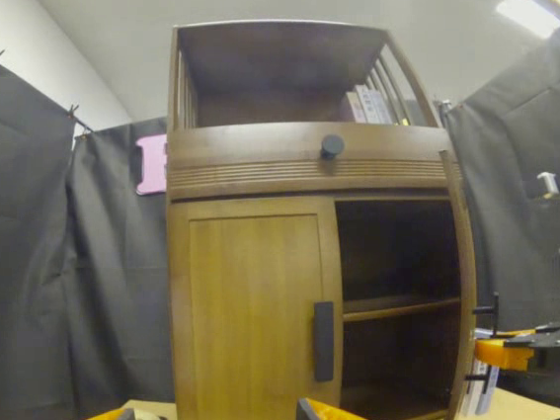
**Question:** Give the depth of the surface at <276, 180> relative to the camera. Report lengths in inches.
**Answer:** The depth of the surface at <276, 180> is 22.4 in.

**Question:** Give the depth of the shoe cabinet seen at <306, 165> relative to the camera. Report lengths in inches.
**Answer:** The depth of the shoe cabinet seen at <306, 165> is 23.1 in.

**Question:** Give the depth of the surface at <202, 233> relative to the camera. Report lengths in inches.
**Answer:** The depth of the surface at <202, 233> is 20.5 in.

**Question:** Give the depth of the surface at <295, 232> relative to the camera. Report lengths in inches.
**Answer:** The depth of the surface at <295, 232> is 21.4 in.

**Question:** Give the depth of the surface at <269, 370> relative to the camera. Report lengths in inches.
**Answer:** The depth of the surface at <269, 370> is 18.7 in.

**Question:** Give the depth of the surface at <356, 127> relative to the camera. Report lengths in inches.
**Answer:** The depth of the surface at <356, 127> is 24.4 in.

